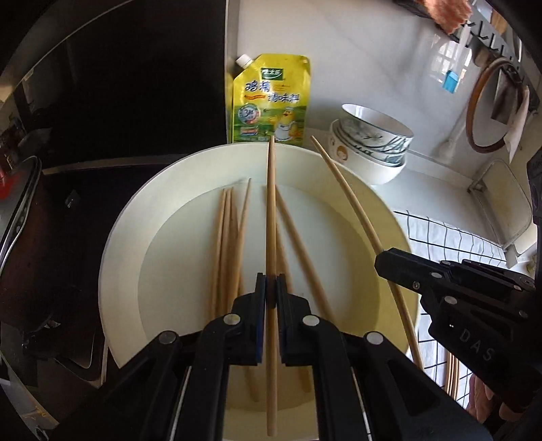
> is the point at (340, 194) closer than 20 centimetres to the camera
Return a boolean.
false
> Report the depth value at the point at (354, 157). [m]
0.259 metres
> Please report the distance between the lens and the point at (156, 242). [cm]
20.9 centimetres
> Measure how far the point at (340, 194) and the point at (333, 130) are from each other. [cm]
11.2 centimetres
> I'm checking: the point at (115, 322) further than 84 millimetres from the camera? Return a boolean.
true
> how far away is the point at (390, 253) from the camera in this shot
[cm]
12.2 centimetres
